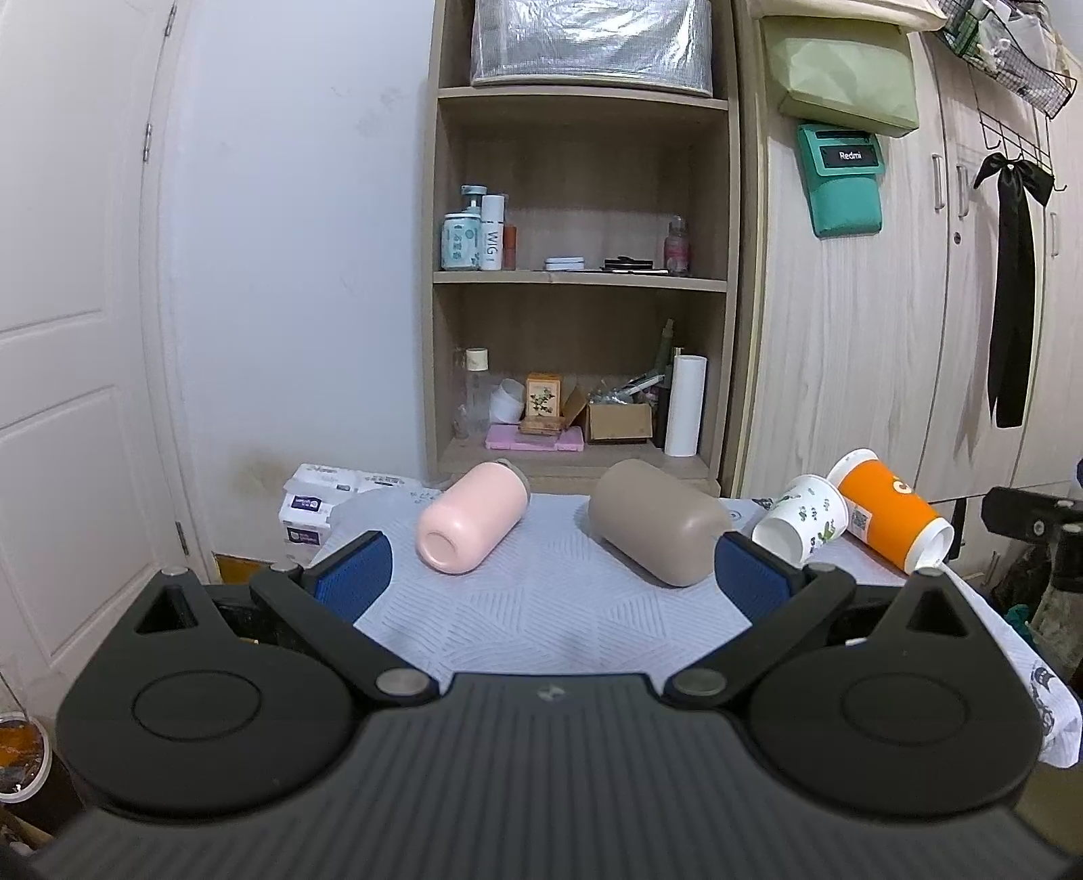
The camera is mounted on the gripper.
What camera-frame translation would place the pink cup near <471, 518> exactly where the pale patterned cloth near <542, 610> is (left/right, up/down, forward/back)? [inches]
Right: 2.1 inches, then down: 2.4 inches, then back: 1.2 inches
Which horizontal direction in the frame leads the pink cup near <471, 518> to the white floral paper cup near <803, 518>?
Right
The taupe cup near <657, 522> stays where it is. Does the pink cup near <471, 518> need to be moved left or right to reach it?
Right
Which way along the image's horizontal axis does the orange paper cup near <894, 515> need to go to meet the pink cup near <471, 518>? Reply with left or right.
Left
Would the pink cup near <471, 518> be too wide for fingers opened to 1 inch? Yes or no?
Yes
